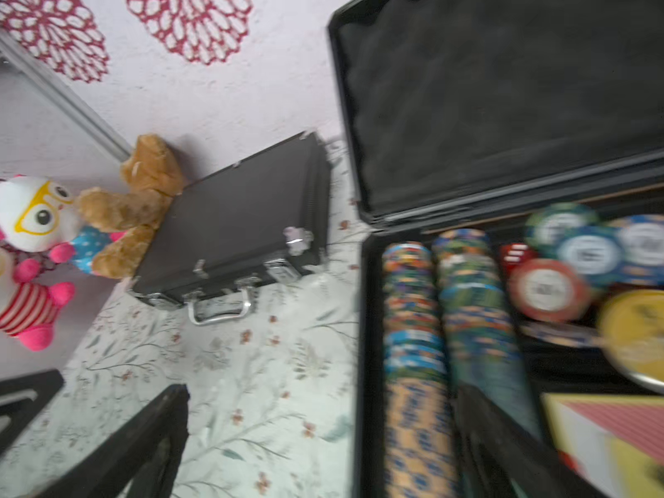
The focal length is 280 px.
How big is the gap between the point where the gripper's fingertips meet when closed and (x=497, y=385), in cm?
12.4

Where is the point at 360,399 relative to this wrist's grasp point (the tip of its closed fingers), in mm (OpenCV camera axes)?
(22, 47, 97)

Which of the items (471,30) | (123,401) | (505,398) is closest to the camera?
(505,398)

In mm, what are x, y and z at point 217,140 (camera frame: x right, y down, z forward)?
(-244, -215, 577)

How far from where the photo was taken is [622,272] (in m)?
0.19

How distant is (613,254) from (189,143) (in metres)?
0.68

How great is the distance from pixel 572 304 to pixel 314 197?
254mm

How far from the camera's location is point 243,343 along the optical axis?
0.33m

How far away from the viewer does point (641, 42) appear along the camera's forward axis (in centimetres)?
20.5

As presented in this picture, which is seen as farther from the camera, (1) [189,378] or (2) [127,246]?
(2) [127,246]

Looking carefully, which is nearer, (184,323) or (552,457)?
(552,457)

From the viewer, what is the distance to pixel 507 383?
0.17 m

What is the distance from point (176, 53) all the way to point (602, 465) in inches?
25.30

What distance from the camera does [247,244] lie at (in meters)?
0.33

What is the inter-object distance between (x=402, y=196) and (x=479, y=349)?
5.40 inches

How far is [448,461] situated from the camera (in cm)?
16.4

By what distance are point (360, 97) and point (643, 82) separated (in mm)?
213

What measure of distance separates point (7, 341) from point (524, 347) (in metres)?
0.72

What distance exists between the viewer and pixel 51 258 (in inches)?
18.24

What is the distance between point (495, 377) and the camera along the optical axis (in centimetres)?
16.9

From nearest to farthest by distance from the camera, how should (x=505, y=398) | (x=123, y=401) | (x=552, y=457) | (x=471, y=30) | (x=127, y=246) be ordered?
(x=552, y=457) → (x=505, y=398) → (x=471, y=30) → (x=123, y=401) → (x=127, y=246)

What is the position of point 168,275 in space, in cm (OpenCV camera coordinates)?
(-22.1, 3.3, 36.7)

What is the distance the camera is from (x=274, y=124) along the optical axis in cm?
52.5

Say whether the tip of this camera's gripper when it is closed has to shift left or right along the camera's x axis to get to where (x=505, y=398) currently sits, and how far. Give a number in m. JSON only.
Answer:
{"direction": "right", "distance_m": 0.101}

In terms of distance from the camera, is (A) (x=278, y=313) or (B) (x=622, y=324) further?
(A) (x=278, y=313)

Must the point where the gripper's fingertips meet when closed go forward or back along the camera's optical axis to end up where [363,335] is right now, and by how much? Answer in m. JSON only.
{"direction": "forward", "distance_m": 0.121}

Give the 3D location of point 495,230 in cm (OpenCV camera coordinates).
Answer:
(13.2, -1.4, 23.0)
